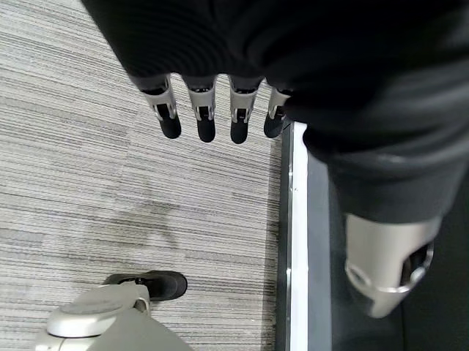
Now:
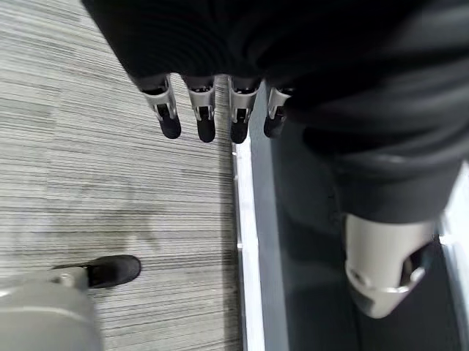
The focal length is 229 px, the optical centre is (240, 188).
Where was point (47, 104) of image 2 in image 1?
[125, 124]
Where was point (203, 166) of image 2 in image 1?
[253, 191]
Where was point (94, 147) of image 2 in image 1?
[159, 166]
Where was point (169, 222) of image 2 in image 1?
[216, 244]
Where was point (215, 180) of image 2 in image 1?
[263, 206]
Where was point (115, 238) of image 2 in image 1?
[166, 253]
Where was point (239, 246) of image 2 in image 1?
[286, 280]
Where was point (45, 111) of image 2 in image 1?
[122, 131]
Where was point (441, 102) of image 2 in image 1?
on the gripper
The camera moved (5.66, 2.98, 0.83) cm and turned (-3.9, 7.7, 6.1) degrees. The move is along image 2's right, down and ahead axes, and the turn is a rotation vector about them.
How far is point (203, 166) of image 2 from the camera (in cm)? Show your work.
Same point in image 1: (253, 191)
Lens distortion: small
Corrected for the turn = (253, 191) rotated by (3.9, -7.7, -6.1) degrees = (222, 176)
Shift in x = 222 − 203 = 19 px
Pixels from centre = 222 − 240 = -18 px
Depth = (focal length × move right − pixels from centre × move ahead) / shift = (229 × 5.66 − (-18) × 0.83) / 19 = (1296.14 − (-14.94)) / 19 = 1311.08 / 19 = 69.0 cm
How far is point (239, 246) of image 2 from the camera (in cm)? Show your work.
Same point in image 1: (286, 280)
Lens distortion: small
Corrected for the turn = (286, 280) rotated by (3.9, -7.7, -6.1) degrees = (262, 257)
Shift in x = 262 − 239 = 23 px
Pixels from centre = 262 − 240 = 22 px
Depth = (focal length × move right − pixels from centre × move ahead) / shift = (229 × 5.66 − 22 × 0.83) / 23 = (1296.14 − 18.26) / 23 = 1277.88 / 23 = 55.6 cm
